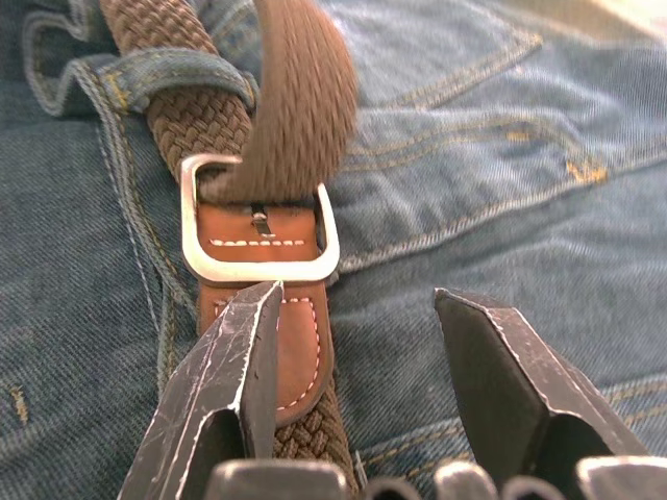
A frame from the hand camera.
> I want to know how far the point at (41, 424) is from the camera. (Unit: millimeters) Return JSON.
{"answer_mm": 90}
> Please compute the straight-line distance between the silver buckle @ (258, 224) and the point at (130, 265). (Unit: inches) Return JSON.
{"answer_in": 1.4}
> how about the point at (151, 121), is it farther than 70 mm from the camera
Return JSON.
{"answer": true}
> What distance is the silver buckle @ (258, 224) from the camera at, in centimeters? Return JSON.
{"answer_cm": 11.3}
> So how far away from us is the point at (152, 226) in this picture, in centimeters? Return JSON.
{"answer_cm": 11.6}
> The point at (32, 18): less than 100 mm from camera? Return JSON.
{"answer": false}
